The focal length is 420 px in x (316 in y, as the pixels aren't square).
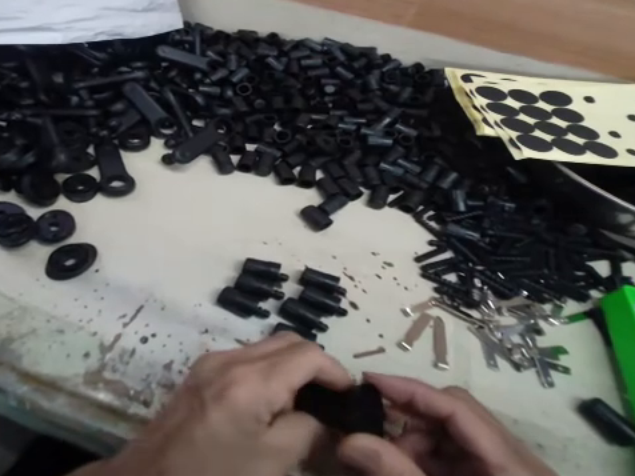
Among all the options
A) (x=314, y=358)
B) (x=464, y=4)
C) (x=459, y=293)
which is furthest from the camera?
(x=464, y=4)

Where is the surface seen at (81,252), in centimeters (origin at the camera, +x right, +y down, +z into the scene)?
(-18.4, 1.6, 31.8)

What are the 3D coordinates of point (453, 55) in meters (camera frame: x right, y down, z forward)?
(0.189, -0.326, 0.537)

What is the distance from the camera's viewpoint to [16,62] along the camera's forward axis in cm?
35.3

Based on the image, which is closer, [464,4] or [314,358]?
[314,358]

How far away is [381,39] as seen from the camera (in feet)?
1.719

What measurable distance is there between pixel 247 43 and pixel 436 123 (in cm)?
28.8

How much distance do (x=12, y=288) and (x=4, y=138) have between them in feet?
0.585

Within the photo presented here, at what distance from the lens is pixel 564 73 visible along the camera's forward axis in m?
0.548

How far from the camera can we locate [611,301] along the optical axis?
0.423 m

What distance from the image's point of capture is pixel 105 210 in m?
0.357

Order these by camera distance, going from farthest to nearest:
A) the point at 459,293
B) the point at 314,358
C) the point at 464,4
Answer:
1. the point at 464,4
2. the point at 459,293
3. the point at 314,358

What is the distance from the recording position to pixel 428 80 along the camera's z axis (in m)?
0.528

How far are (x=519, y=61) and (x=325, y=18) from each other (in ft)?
0.877

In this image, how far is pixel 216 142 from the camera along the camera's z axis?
0.418 m

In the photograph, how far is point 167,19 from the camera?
425 mm

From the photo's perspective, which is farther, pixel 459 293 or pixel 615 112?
pixel 615 112

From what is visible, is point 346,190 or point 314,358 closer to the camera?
point 314,358

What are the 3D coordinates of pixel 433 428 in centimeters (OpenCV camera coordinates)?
(5.3, 11.7, 25.9)

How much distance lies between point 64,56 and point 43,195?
10.26 inches

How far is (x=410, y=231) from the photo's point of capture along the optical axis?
436 mm

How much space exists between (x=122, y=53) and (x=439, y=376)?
513 mm

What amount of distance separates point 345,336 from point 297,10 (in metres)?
0.528
